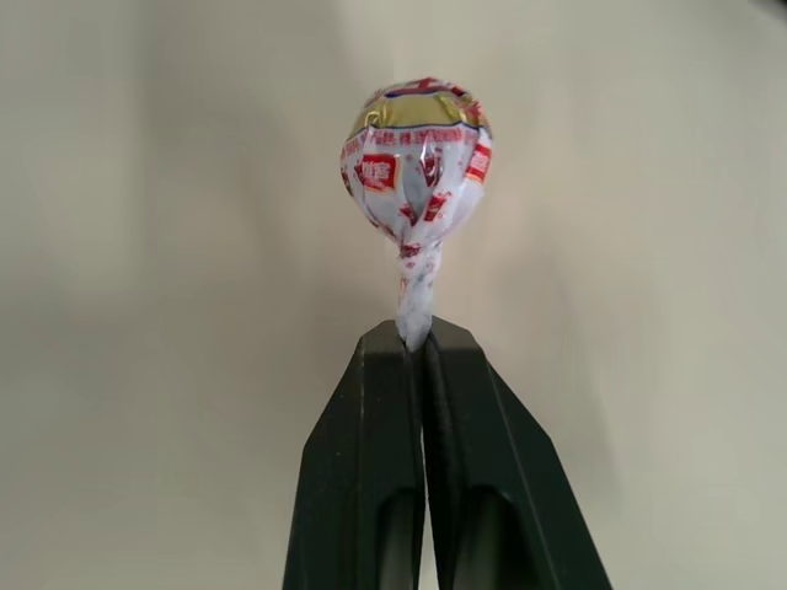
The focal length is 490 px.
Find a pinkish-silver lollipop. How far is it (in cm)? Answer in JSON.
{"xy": [415, 153], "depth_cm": 7.9}
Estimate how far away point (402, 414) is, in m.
0.065
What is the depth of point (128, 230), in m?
0.104
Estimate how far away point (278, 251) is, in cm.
10.4
